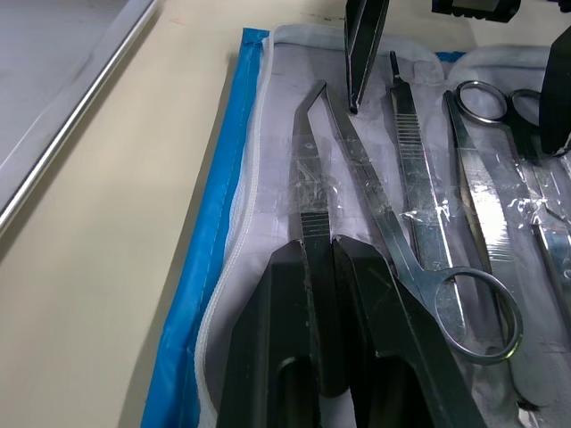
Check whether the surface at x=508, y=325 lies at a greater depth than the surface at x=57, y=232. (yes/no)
No
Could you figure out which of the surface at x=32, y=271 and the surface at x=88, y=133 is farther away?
surface at x=88, y=133
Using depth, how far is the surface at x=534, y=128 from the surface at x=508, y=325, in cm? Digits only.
8.5
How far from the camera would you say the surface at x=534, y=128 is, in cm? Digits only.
13.5
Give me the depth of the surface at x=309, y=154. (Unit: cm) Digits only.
12.1
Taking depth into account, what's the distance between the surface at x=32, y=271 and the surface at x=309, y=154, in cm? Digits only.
9.6
